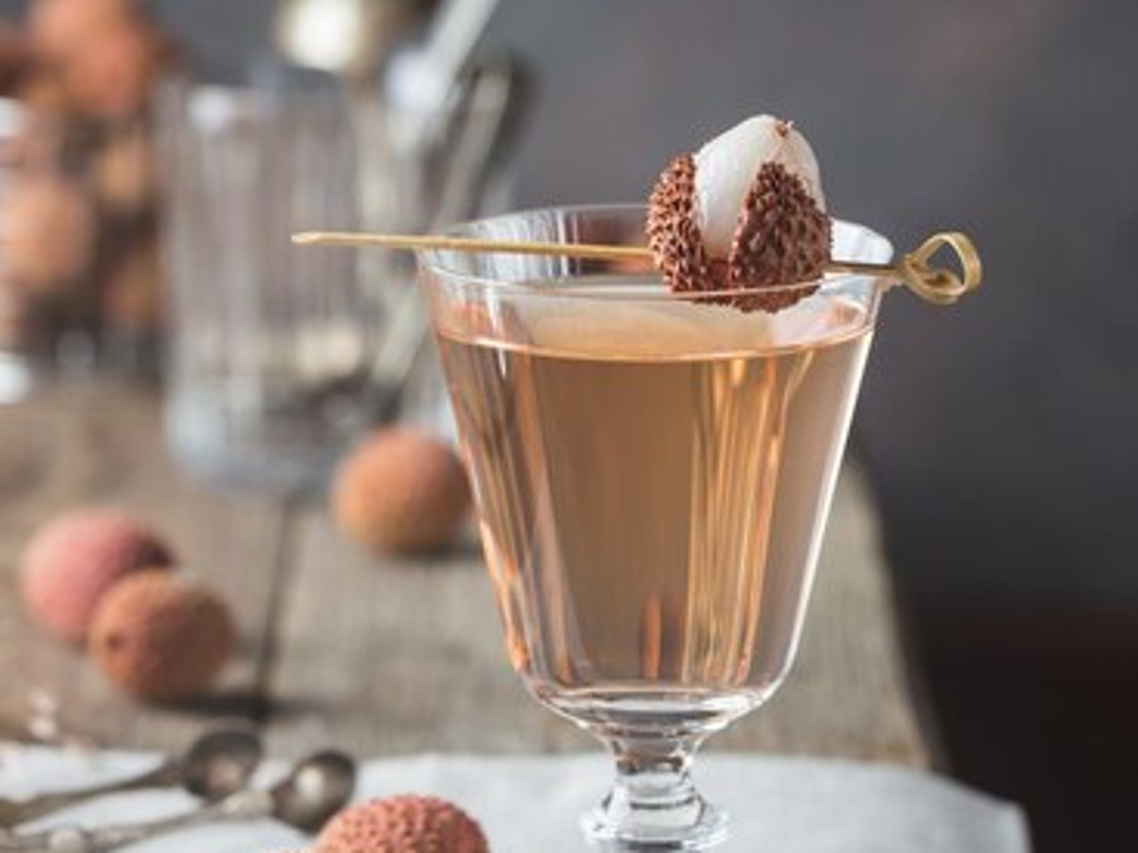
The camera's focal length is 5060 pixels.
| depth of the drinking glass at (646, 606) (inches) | 32 |
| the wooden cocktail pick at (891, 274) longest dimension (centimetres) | 11 |
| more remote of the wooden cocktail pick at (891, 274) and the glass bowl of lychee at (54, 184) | glass bowl of lychee |
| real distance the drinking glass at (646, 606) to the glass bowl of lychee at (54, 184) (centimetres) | 59 |
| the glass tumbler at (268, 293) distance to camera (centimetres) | 132 |
